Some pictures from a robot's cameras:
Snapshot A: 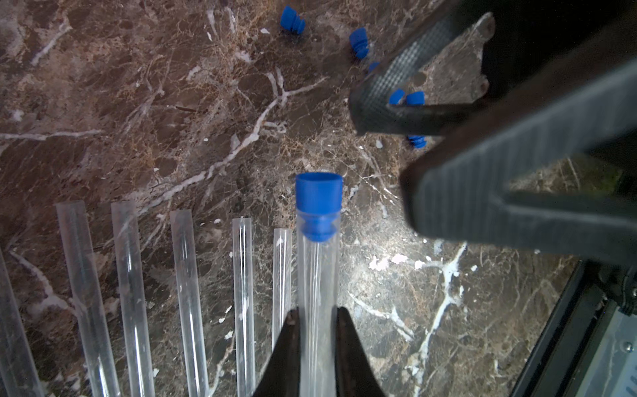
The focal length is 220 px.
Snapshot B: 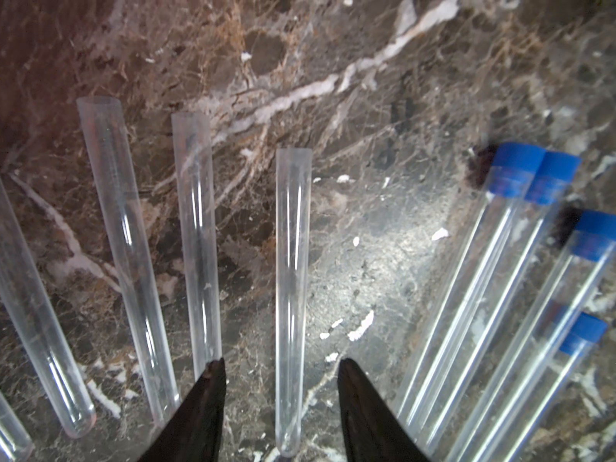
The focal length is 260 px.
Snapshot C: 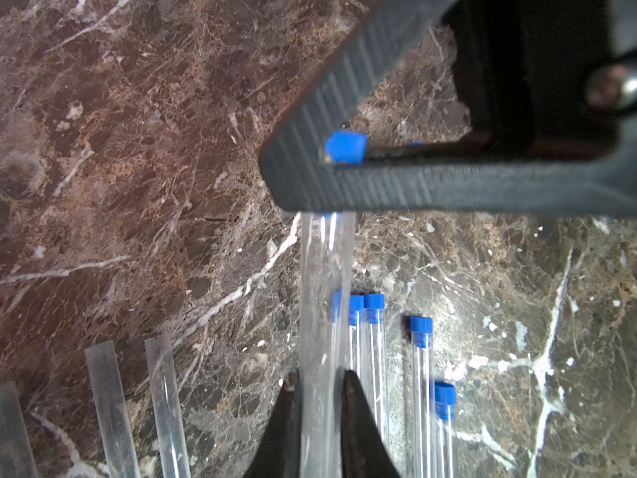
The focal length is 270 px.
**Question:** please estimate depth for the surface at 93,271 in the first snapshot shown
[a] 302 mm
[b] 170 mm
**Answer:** [b]

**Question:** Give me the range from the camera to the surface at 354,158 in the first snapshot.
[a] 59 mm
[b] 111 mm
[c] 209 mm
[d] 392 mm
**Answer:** [c]

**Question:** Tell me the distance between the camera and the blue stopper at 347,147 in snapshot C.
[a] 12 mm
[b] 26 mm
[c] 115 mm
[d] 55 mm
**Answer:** [d]

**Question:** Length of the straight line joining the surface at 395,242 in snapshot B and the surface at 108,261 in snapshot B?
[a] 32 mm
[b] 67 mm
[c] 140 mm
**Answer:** [c]

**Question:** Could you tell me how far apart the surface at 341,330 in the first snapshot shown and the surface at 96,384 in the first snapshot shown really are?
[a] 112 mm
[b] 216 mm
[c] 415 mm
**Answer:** [b]

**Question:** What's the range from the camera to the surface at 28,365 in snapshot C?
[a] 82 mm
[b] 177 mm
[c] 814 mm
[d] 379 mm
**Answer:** [b]

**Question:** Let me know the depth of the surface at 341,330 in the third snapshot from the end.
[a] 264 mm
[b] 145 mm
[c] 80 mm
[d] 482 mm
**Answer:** [c]

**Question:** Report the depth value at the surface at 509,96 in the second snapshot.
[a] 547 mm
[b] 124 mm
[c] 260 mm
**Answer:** [b]

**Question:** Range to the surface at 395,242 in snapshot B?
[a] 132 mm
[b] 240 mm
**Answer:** [a]

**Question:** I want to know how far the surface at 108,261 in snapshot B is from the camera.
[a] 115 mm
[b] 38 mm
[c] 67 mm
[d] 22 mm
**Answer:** [a]

